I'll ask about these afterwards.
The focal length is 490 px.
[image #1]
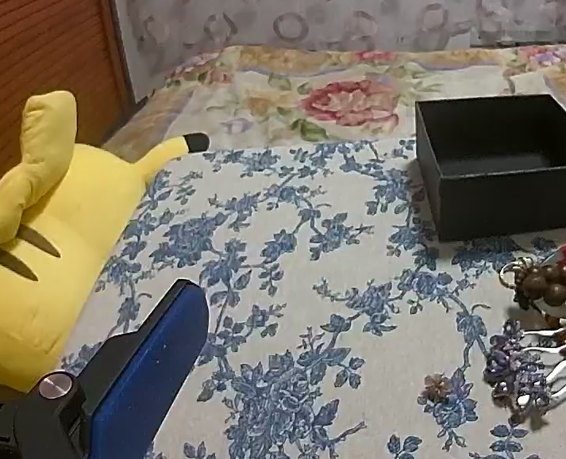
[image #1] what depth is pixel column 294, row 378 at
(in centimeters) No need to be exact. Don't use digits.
Twenty-seven centimetres
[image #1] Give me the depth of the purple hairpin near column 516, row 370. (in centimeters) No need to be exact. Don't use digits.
Twenty-four centimetres
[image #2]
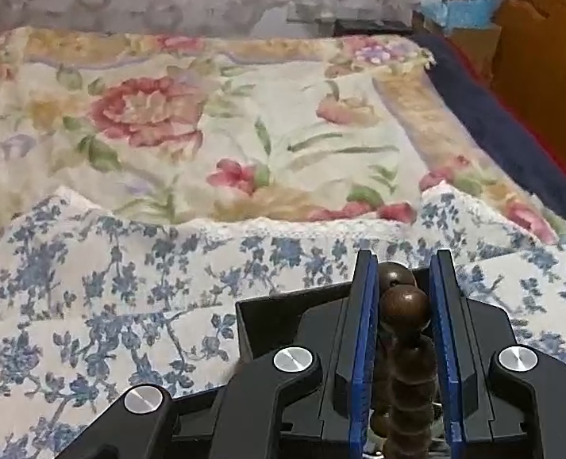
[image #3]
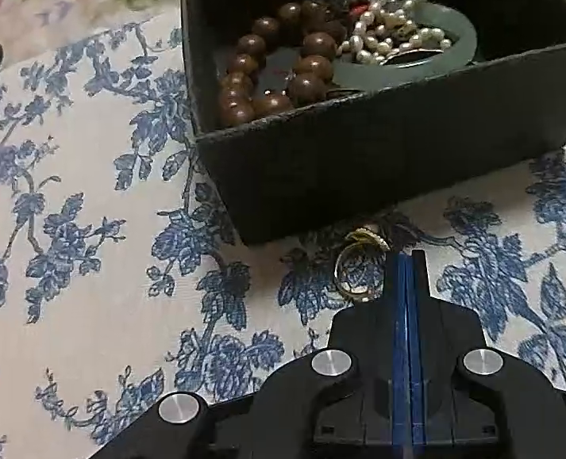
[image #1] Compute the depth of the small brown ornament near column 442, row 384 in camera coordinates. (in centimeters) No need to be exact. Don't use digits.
Twenty-five centimetres
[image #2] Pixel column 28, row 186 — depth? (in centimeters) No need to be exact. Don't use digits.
Seventy-eight centimetres
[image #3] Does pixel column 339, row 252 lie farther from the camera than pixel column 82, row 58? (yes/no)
No
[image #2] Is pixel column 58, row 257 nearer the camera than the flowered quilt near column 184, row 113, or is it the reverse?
Pixel column 58, row 257
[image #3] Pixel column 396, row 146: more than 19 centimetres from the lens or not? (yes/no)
No
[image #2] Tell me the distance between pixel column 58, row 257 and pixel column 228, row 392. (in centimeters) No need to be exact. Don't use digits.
Fifty-eight centimetres
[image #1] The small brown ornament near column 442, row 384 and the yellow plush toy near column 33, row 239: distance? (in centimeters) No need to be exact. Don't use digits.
Fifty-three centimetres
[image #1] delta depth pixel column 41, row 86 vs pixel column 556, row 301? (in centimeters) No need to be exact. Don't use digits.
Seventy-one centimetres
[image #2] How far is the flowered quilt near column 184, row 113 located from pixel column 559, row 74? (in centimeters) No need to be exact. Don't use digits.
One hundred twenty-seven centimetres
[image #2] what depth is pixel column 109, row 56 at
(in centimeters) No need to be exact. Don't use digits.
One hundred sixteen centimetres
